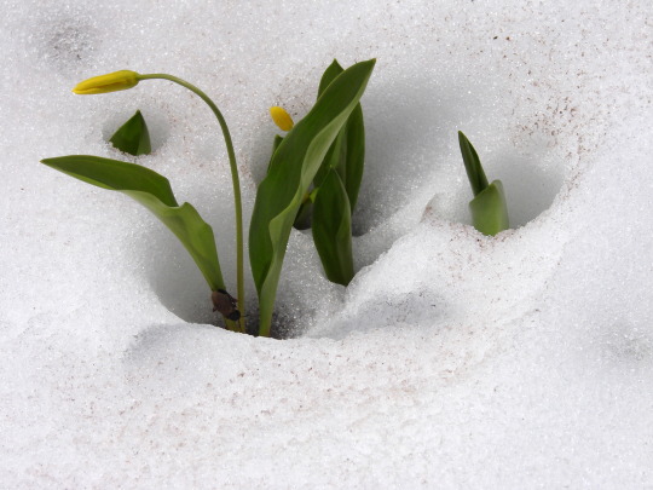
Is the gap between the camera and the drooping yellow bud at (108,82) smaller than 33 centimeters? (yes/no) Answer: no
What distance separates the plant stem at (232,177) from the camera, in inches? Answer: About 27.7 inches from the camera.
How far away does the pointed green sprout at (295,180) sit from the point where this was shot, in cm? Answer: Maybe 73.0 centimeters.
